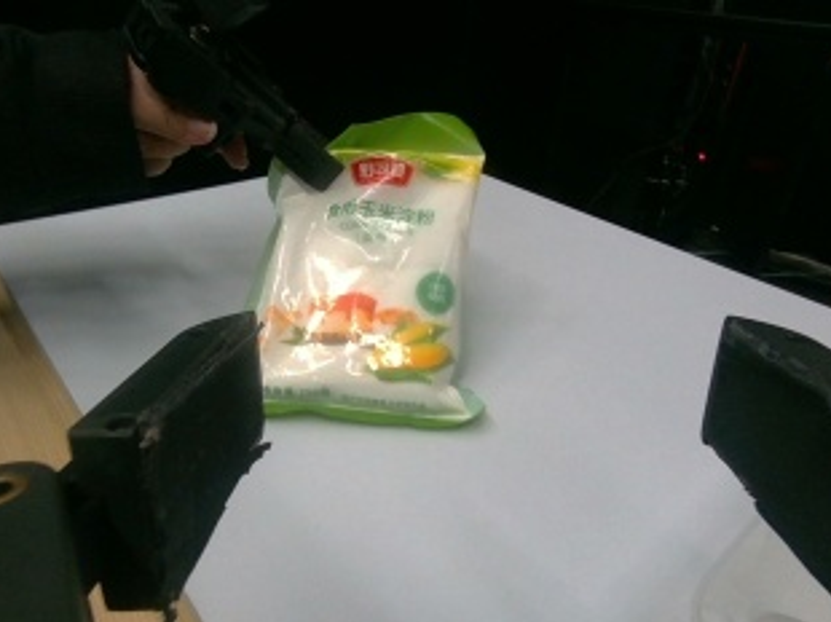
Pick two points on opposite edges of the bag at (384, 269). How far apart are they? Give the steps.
True size ~ 11.7 cm
Edges: (267, 268), (460, 271)
Apparent size = sqrt((460 - 267)**2 + (271 - 268)**2) = 193 px
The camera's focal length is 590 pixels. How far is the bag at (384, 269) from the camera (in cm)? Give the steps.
Depth = focal length * true size / apparent size = 590 * 11.7 / 193 = 35.8 cm
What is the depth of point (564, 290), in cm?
47.5
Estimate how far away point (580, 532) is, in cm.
27.4
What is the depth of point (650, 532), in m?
0.276
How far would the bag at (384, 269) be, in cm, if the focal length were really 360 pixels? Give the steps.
Depth = focal length * true size / apparent size = 360 * 11.7 / 193 = 21.8 cm
